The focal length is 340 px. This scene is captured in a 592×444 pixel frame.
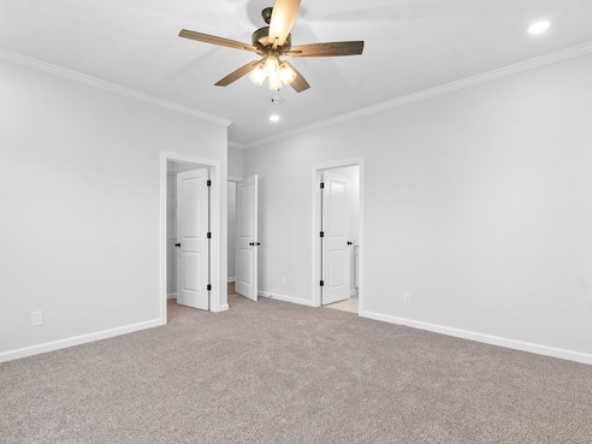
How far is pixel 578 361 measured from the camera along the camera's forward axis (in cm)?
293

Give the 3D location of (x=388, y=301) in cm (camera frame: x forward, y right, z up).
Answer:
(418, 114, -99)

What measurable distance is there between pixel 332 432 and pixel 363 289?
2602mm

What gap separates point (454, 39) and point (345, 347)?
9.50ft

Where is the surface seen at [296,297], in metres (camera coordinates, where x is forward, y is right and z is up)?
(5.22, 0.00, -1.19)

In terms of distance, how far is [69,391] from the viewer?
2364mm

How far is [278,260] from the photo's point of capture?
216 inches

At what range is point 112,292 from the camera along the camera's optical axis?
3589mm

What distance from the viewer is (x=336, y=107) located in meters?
4.35

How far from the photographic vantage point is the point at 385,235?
4.21 meters

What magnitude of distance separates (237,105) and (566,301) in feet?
13.0

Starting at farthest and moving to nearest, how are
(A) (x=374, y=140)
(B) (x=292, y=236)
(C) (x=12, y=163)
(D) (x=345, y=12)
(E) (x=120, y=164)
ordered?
(B) (x=292, y=236), (A) (x=374, y=140), (E) (x=120, y=164), (C) (x=12, y=163), (D) (x=345, y=12)

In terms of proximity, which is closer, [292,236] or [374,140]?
[374,140]

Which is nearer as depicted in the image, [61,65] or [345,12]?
[345,12]

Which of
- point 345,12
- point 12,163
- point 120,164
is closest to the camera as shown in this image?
point 345,12

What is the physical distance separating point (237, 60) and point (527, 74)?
8.93 feet

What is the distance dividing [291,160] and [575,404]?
166 inches

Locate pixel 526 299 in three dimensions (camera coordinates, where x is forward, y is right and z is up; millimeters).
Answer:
(3199, 2171, -729)

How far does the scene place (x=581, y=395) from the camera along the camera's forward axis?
2.36 meters

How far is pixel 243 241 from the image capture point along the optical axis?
561 centimetres

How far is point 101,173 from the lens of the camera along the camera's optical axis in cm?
351

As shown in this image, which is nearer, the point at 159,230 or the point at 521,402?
the point at 521,402

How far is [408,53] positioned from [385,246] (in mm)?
2165
